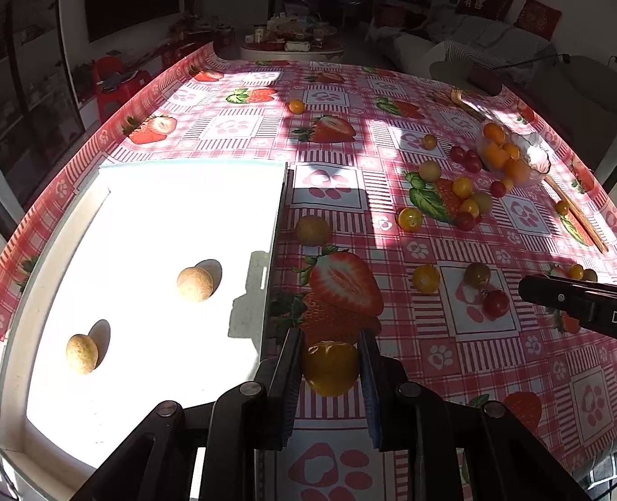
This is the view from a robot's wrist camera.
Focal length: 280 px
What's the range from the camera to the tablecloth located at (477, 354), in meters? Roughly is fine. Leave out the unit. 0.17
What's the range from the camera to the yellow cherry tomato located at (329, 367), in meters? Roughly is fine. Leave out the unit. 0.10
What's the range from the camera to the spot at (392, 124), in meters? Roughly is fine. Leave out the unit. 0.37
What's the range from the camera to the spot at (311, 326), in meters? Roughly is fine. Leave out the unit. 0.18
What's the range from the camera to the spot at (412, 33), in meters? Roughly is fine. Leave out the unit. 2.39
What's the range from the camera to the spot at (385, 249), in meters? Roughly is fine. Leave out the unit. 0.22
